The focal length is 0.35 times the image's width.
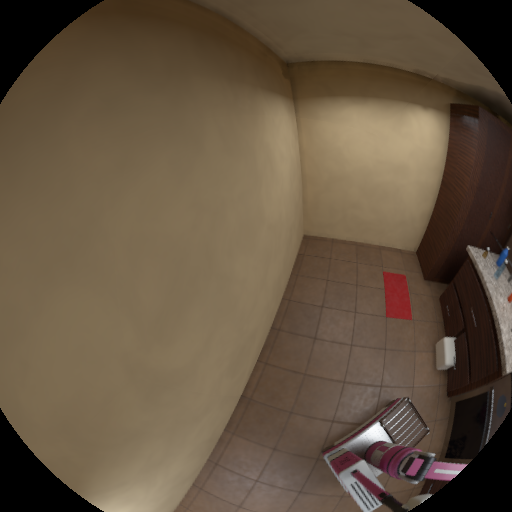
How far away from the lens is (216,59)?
457mm

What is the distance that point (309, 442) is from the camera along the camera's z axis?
924 mm

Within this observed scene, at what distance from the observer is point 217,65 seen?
0.481m

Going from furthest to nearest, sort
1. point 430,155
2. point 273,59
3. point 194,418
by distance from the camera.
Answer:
point 430,155 → point 273,59 → point 194,418

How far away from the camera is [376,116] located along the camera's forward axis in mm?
1322

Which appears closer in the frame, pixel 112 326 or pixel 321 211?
pixel 112 326

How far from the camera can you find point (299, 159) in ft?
6.983

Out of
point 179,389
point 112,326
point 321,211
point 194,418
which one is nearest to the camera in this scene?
point 112,326

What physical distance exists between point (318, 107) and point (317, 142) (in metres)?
0.483

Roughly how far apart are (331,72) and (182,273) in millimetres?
2528

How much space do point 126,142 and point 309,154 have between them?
2.299m

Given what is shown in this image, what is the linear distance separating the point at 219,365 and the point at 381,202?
8.915ft

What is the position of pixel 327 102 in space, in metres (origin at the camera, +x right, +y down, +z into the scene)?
(0.856, -1.838, 1.469)

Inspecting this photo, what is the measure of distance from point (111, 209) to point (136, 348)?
428 millimetres

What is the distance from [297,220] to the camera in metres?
2.397

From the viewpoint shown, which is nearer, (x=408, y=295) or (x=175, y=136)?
(x=175, y=136)

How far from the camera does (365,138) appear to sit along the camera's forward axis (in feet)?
5.212

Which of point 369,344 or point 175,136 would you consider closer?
point 175,136

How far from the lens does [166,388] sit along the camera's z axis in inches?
21.58

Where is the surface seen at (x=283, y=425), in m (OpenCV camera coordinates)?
(0.252, 1.552, 1.108)

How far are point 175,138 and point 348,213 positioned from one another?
2.582 metres

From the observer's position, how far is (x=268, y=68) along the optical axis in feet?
2.952

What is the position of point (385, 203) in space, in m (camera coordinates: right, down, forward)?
(1.857, -0.753, 2.031)
